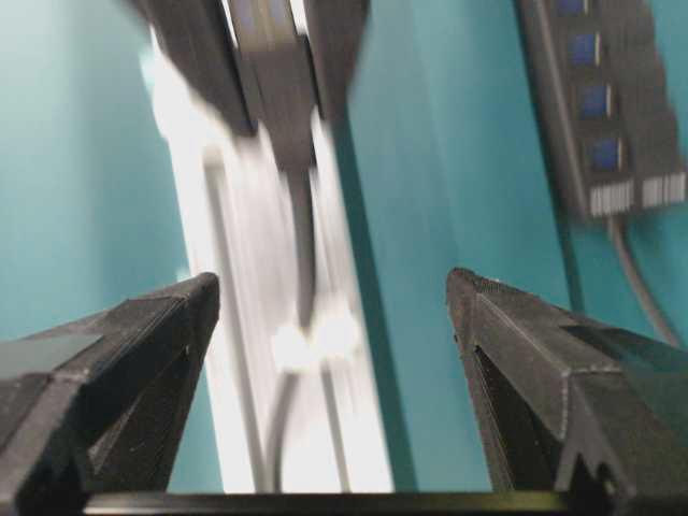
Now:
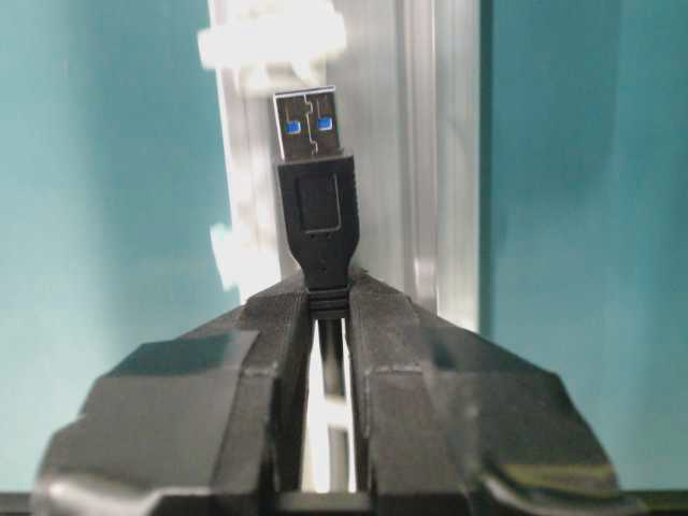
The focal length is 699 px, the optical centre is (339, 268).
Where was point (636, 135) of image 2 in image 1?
[456, 175]
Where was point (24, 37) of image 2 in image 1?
[57, 159]
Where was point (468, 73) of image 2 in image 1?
[326, 134]
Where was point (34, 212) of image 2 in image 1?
[57, 271]
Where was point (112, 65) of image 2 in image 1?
[111, 170]
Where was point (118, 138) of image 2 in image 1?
[115, 215]
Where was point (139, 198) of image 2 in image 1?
[128, 253]
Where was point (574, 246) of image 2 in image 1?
[432, 254]
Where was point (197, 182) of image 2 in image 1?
[167, 238]
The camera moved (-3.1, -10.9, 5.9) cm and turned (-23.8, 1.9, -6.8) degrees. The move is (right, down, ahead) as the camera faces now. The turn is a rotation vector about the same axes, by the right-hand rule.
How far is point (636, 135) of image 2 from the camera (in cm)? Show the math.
Match in image 1: (456, 175)
Lens distortion: small
Without the rotation = (456, 175) rotated by (23.8, -1.9, 6.8) degrees = (479, -139)
Parallax in y = -139 - 135 = -274 px
Pixels from centre = -139 - 268 = -407 px
Depth = (focal length * move down - pixels from centre * move ahead) / parallax = (699 * (-10.9) - (-407) * 5.9) / (-274) = (-7619.1 - (-2401.3)) / (-274) = -5217.8 / (-274) = 19.0 cm
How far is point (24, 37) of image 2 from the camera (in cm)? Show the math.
Match in image 1: (57, 159)
Lens distortion: small
Without the rotation = (57, 159) rotated by (23.8, -1.9, 6.8) degrees = (11, -229)
Parallax in y = -229 - 37 = -266 px
Pixels from centre = -229 - 268 = -497 px
Depth = (focal length * move down - pixels from centre * move ahead) / parallax = (699 * (-10.9) - (-497) * 5.9) / (-266) = (-7619.1 - (-2932.3)) / (-266) = -4686.8 / (-266) = 17.6 cm
